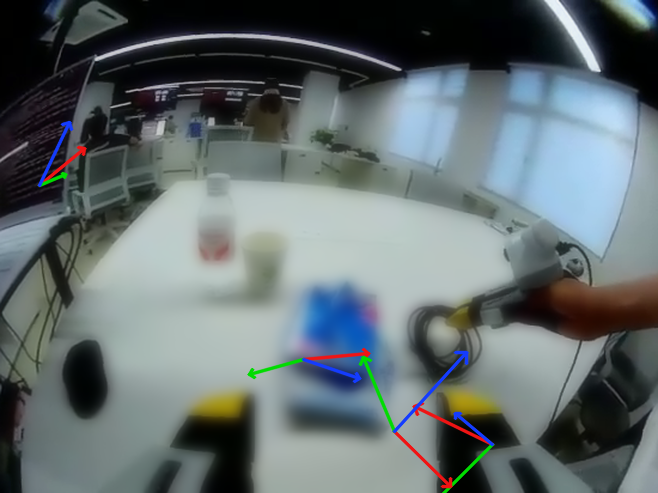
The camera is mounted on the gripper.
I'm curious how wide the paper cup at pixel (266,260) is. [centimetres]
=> 5.6
